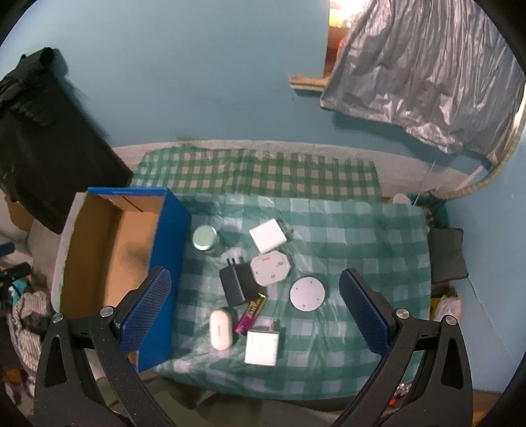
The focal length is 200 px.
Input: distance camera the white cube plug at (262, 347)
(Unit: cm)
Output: Maybe 26.7 cm.
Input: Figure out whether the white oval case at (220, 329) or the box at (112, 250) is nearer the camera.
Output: That's the white oval case.
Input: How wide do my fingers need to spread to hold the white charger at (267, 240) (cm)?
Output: About 5.0 cm.
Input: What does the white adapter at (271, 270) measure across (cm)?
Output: Maybe 6.4 cm.
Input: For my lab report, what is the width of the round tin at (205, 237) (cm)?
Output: Probably around 4.4 cm.
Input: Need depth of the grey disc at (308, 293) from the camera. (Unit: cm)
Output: The depth is 29.7 cm.
